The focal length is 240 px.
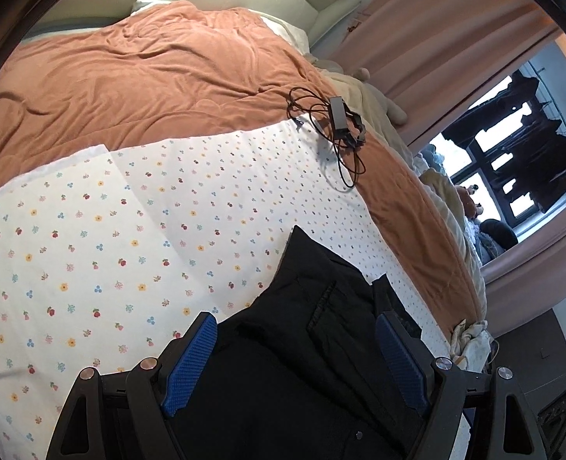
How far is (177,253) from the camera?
0.766 feet

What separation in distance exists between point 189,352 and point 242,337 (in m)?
0.15

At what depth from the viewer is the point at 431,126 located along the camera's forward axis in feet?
3.58

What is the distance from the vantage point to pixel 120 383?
0.189ft

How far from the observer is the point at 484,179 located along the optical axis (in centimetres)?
170.7

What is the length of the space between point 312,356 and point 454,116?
1.44 metres

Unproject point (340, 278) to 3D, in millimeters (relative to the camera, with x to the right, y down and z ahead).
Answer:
(93, 77, 370)

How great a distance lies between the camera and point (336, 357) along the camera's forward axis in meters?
0.27

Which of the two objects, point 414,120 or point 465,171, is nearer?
point 414,120

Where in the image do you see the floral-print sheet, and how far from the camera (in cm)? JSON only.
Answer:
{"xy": [99, 232], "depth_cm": 18.2}

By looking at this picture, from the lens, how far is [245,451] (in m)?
0.14

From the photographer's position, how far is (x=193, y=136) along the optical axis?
35.7cm

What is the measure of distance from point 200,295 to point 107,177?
0.17m

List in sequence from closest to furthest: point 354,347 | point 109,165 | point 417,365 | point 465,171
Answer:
point 417,365 → point 109,165 → point 354,347 → point 465,171

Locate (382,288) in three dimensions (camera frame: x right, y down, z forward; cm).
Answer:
(19.4, 11.2, 42.9)

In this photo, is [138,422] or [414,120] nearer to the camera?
[138,422]

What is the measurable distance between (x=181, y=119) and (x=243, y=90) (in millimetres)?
195

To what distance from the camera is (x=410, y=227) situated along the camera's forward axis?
25.28 inches
